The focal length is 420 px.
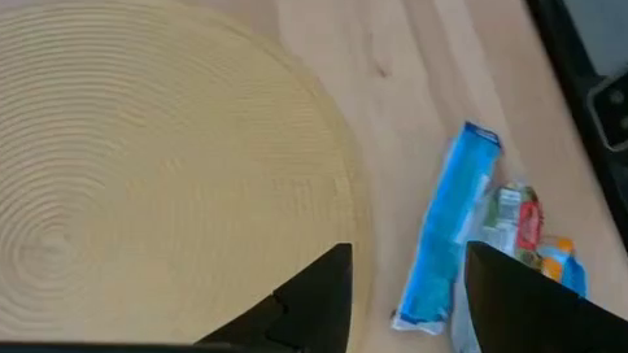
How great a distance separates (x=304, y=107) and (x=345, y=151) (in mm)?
44

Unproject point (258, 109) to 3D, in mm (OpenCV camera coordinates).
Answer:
(-37, -46, 299)

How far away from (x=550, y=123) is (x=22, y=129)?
14.43 inches

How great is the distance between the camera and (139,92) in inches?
12.01

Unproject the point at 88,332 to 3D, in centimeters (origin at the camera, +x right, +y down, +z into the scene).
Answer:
(-13.1, 9.2, 25.7)

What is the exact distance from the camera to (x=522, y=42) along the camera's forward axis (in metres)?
0.315

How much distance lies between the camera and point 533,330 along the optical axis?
0.060m

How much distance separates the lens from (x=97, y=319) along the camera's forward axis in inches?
10.20

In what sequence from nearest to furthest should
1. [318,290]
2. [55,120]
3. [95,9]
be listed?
1. [318,290]
2. [55,120]
3. [95,9]

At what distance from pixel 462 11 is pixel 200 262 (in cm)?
27.0

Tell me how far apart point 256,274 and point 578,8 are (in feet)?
1.023

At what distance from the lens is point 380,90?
0.303m

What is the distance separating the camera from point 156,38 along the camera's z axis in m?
0.319

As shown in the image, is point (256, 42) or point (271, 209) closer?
point (271, 209)

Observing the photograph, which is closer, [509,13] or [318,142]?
[318,142]

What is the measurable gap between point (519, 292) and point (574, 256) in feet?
0.683

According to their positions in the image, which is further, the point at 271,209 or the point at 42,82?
the point at 42,82

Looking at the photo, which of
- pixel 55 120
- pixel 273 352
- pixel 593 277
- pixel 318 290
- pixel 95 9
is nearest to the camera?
pixel 273 352

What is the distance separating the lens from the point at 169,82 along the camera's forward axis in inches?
12.09

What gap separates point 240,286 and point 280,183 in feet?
0.231

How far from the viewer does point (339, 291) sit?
0.083 m

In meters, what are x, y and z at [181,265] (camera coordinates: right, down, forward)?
(-0.082, 0.055, 0.268)

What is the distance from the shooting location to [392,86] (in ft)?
0.996
